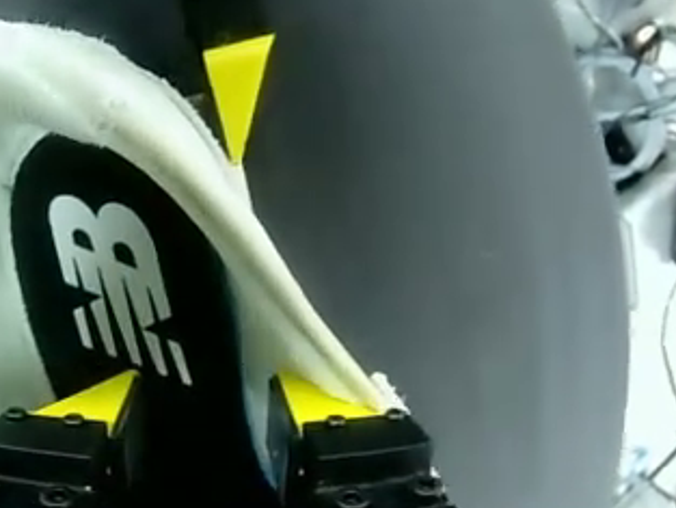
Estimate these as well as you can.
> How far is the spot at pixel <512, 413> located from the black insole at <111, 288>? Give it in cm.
Approximately 19.3 cm.
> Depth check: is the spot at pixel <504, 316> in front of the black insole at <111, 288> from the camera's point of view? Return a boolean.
False
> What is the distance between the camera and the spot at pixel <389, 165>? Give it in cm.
Approximately 17.0 cm.
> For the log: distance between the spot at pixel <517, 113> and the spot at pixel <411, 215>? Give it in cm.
Approximately 6.9 cm.
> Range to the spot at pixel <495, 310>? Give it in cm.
Approximately 19.4 cm.
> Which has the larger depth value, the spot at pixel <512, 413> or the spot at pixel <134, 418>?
The spot at pixel <512, 413>.
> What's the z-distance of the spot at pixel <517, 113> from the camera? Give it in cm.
Approximately 18.4 cm.
